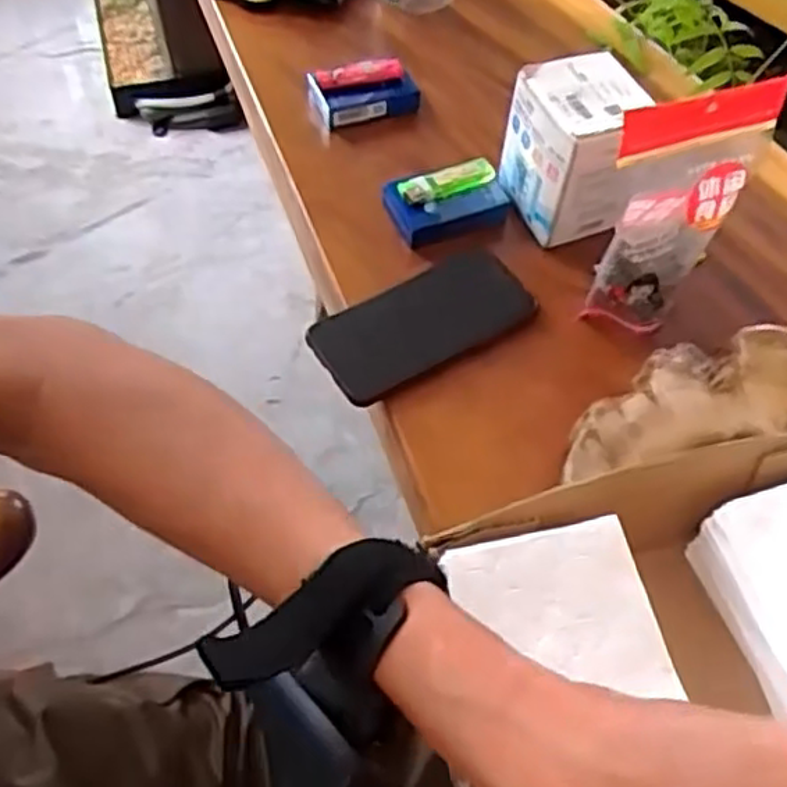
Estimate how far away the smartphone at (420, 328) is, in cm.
61.1
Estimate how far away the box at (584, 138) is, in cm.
66.7
